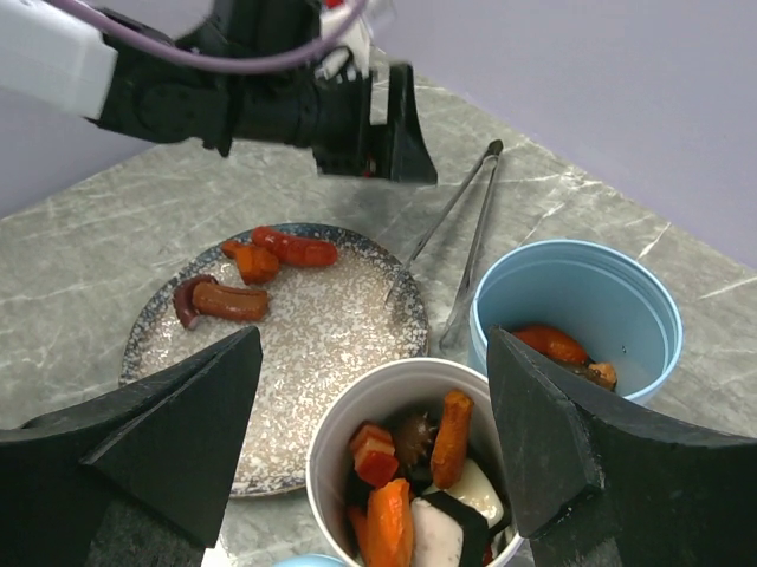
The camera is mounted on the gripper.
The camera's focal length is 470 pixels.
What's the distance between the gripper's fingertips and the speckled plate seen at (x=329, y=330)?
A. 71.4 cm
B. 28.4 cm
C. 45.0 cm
B. 28.4 cm

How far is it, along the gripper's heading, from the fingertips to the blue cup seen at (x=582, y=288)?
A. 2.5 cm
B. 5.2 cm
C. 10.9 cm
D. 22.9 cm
C. 10.9 cm

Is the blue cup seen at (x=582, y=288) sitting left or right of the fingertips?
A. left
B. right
B. right

